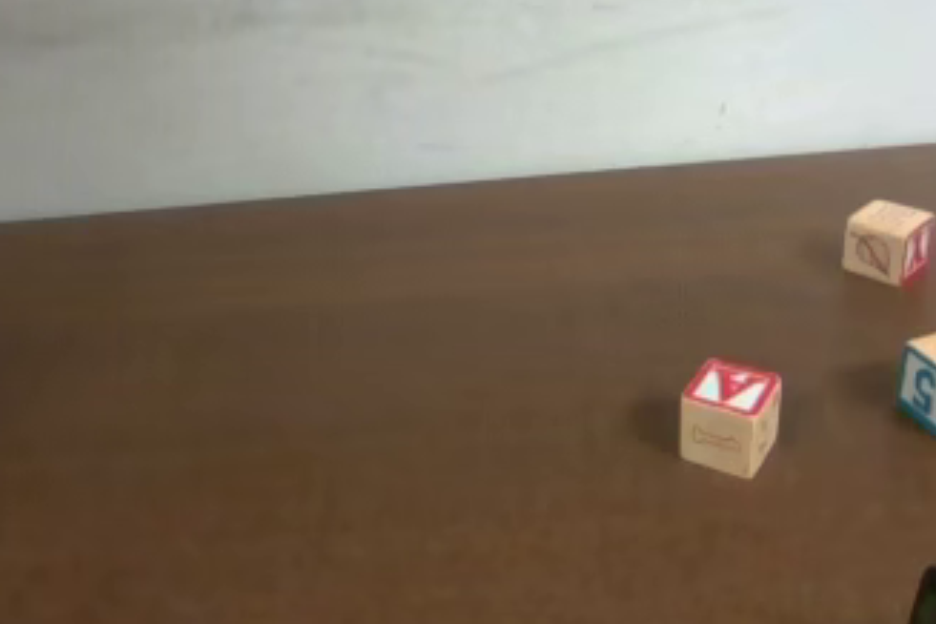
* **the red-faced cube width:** 4cm
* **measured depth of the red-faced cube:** 35cm
